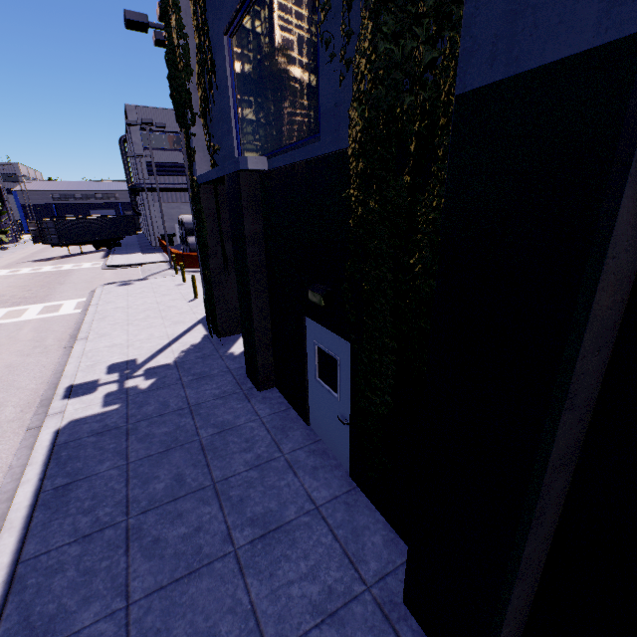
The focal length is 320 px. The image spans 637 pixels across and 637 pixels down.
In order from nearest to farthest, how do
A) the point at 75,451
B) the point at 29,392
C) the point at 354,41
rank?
the point at 354,41
the point at 75,451
the point at 29,392

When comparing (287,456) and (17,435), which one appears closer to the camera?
(287,456)

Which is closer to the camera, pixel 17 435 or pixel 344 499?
pixel 344 499

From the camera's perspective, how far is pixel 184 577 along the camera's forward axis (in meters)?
3.94

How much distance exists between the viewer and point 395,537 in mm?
4355

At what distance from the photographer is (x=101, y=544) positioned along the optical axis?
4.35 meters

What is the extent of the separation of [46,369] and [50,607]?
8.22m

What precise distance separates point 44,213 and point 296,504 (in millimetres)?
90516

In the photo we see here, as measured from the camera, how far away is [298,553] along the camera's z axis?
13.7 ft

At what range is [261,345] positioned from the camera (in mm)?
7512

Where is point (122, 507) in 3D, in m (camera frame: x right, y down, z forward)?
(-3.01, 2.90, 4.89)

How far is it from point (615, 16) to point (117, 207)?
93.4m

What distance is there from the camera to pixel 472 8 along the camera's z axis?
182 centimetres

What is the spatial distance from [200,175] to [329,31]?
6.19 meters

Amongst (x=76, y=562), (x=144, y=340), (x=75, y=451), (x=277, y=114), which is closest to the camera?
(x=76, y=562)

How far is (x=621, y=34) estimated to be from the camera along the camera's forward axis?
4.35 ft

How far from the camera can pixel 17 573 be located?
403 centimetres

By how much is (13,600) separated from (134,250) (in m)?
37.4

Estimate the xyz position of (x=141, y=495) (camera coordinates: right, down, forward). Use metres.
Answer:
(-2.83, 2.83, 5.09)

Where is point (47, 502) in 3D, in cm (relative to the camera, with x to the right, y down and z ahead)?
(-426, 289, 501)

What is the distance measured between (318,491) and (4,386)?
955 cm

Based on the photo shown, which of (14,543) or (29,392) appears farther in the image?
(29,392)

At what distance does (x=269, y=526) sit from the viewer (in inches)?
179
